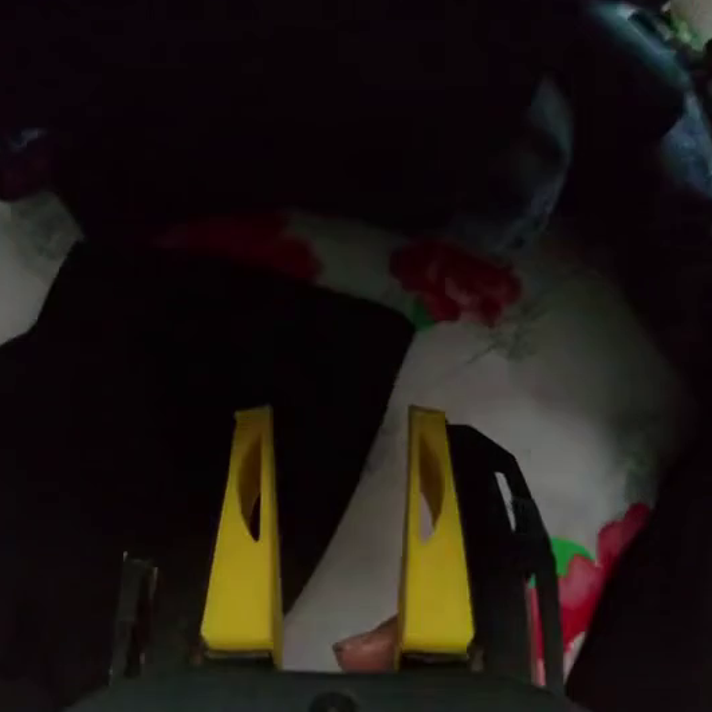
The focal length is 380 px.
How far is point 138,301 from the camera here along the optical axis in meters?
0.18

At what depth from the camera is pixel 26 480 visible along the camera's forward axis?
0.14m

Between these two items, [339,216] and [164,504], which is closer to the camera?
[164,504]

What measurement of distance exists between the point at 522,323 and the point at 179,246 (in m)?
0.20

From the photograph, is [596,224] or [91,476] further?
[596,224]

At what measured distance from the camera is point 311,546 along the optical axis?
160 millimetres

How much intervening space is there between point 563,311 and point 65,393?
11.23 inches

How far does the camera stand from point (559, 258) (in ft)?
0.76

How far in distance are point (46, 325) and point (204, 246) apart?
4.00 inches

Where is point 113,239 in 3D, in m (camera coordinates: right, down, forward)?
(-0.140, -0.074, 0.191)

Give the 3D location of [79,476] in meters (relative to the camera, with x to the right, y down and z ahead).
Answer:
(-0.138, 0.055, 0.150)

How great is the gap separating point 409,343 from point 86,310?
0.18 meters

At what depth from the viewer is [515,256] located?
8.92 inches

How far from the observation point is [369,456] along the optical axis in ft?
0.59

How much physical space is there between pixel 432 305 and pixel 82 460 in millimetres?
202

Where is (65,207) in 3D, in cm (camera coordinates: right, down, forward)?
(-18.6, -10.8, 19.7)

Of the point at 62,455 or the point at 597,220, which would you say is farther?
the point at 597,220

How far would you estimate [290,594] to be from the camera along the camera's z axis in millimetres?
153

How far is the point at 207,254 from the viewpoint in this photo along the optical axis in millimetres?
196

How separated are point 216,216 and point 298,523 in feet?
0.57

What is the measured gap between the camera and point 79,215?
19.5 cm
